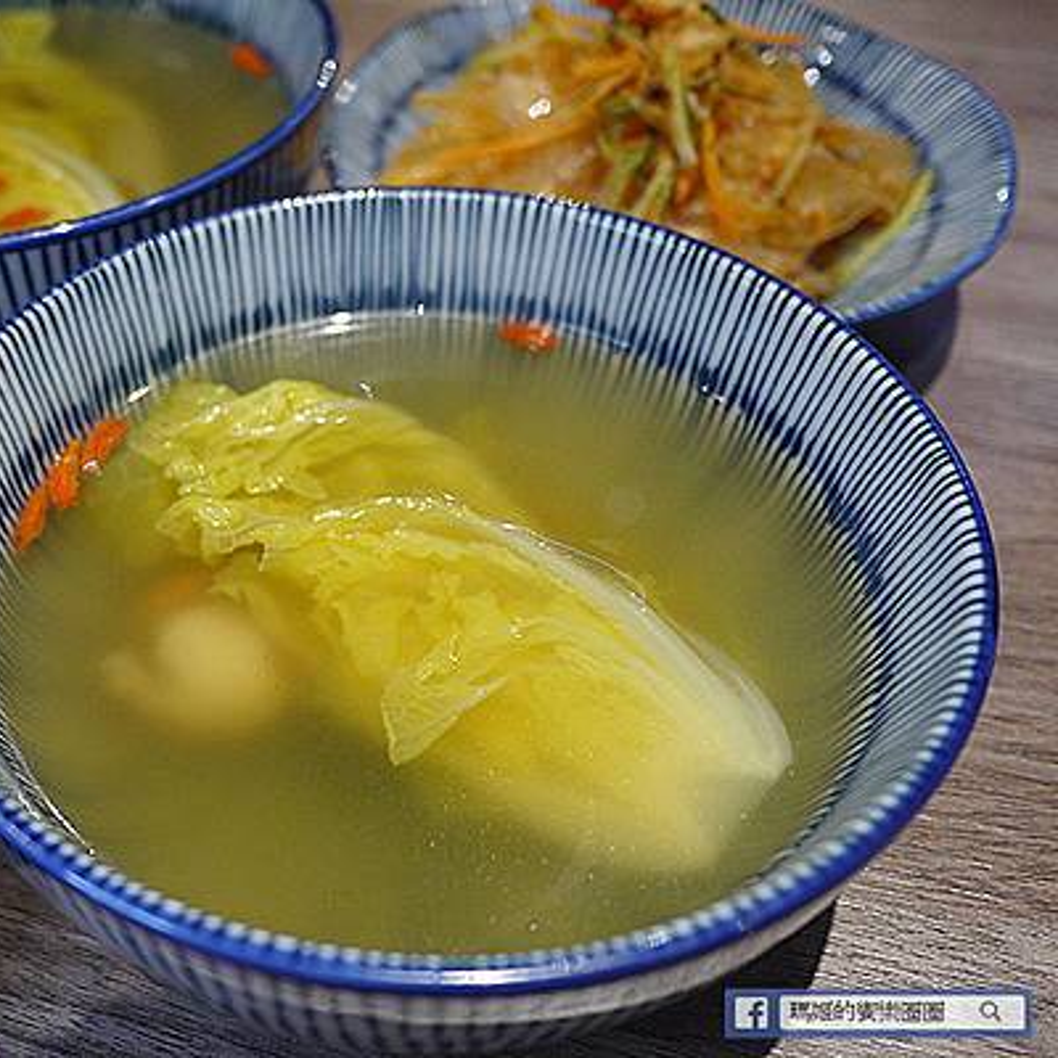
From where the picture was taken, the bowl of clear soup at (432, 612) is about 11.9 in away.
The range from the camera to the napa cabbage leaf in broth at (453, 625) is 11.8 in.
